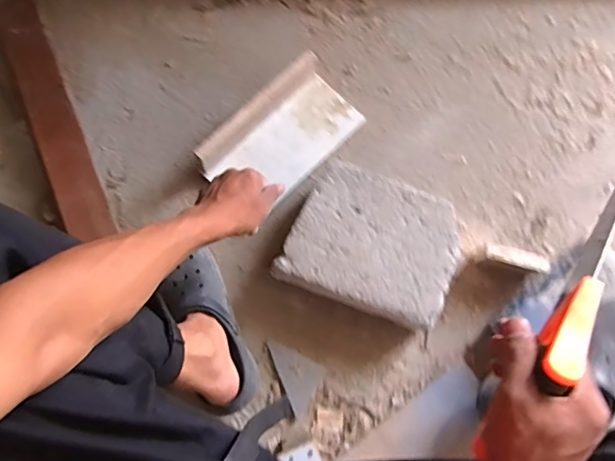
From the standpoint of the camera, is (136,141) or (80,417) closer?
(80,417)

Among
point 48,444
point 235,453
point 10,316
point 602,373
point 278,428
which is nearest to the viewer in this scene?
point 10,316

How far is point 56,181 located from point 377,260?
531 mm

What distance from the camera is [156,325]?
1.939 ft

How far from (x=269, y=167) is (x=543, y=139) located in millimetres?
485

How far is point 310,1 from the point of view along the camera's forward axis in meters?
0.962

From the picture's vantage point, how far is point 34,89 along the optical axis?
823 millimetres

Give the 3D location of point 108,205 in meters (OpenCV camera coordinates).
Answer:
(-0.326, -0.041, 0.812)

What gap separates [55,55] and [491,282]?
2.771ft

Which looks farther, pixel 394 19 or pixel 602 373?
pixel 394 19

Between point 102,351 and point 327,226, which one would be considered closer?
point 102,351

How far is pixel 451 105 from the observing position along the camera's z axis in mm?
923

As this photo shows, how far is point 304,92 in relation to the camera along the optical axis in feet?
2.970

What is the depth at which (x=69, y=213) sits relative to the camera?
31.38 inches

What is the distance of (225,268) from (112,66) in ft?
1.418

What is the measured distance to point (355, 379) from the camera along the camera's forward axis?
783 millimetres

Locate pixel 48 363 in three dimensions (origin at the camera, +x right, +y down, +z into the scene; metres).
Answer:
(-0.178, 0.092, 0.338)

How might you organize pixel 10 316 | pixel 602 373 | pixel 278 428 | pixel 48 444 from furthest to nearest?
pixel 278 428
pixel 602 373
pixel 48 444
pixel 10 316

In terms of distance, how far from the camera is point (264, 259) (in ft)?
2.727

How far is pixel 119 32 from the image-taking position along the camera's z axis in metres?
0.917

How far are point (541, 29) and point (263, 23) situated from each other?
1.702 feet

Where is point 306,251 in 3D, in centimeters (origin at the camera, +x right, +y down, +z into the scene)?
(-0.2, 3.1, 76.1)

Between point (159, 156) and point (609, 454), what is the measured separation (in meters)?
0.756
